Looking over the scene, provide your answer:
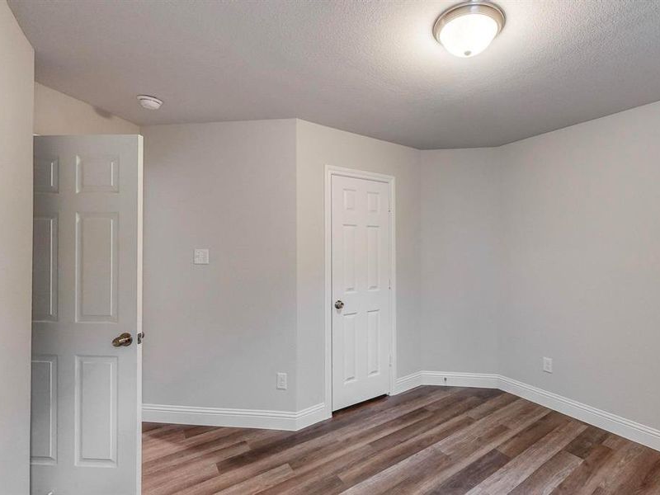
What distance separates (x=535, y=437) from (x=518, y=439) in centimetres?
14

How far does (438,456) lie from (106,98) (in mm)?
3259

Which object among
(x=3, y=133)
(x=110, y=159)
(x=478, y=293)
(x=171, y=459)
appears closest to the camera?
(x=3, y=133)

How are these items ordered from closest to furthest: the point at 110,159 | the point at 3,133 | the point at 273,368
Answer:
the point at 3,133, the point at 110,159, the point at 273,368

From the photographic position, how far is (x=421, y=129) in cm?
278

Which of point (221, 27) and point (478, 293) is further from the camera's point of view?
point (478, 293)

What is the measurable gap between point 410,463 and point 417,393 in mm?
1069

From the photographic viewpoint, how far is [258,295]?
254 cm

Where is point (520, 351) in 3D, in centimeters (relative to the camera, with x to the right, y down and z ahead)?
(179, 98, 310)

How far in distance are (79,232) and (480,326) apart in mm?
3370

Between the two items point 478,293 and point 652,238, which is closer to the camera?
point 652,238

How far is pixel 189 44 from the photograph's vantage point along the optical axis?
1568 millimetres

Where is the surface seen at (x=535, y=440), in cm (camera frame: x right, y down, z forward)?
(148, 139, 237)

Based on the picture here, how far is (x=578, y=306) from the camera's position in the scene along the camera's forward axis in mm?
2708

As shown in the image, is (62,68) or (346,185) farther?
(346,185)

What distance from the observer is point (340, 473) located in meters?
2.01

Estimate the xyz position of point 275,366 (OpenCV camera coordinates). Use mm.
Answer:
(-427, 936, 2541)

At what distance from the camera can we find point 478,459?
7.04 ft

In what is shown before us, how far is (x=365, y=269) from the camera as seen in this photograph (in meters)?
3.00

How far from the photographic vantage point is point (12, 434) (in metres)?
1.37

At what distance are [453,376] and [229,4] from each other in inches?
137

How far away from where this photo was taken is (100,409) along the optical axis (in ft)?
5.43

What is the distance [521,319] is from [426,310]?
2.80 ft
